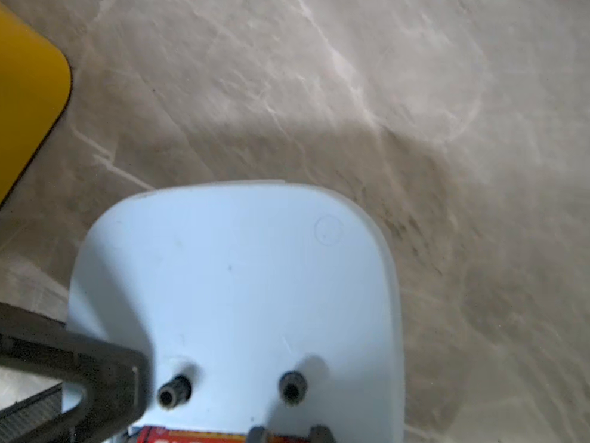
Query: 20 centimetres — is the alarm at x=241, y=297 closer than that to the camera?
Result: Yes
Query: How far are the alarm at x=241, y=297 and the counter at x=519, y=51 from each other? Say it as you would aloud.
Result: Twelve centimetres
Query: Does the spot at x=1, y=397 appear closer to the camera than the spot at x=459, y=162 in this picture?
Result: No
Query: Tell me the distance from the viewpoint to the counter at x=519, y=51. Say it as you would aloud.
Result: Thirteen centimetres
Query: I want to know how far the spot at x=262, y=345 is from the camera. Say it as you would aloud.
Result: Ten centimetres
